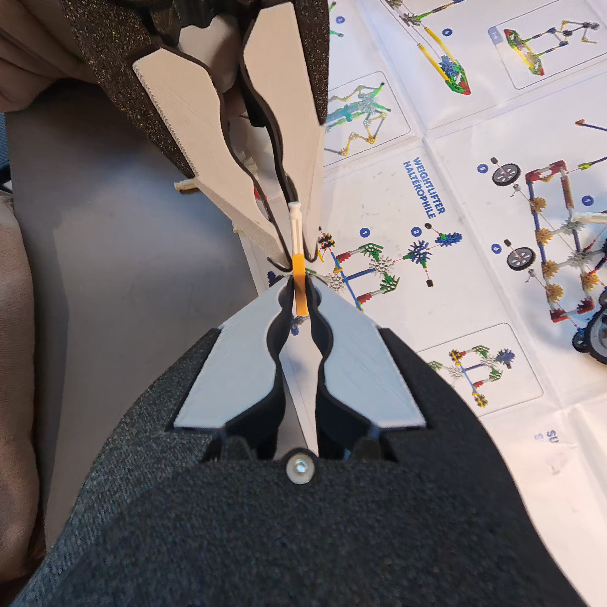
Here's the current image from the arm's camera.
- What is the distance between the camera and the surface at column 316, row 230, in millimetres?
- About 141 millimetres.
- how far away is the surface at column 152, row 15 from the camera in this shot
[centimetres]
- About 9.1 centimetres.
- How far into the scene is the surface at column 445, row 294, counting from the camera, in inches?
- About 6.4 inches.
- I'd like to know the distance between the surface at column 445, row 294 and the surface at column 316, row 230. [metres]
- About 0.093 metres.
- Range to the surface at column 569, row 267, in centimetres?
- About 15.6 centimetres.
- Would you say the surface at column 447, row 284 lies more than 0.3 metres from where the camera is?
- No.
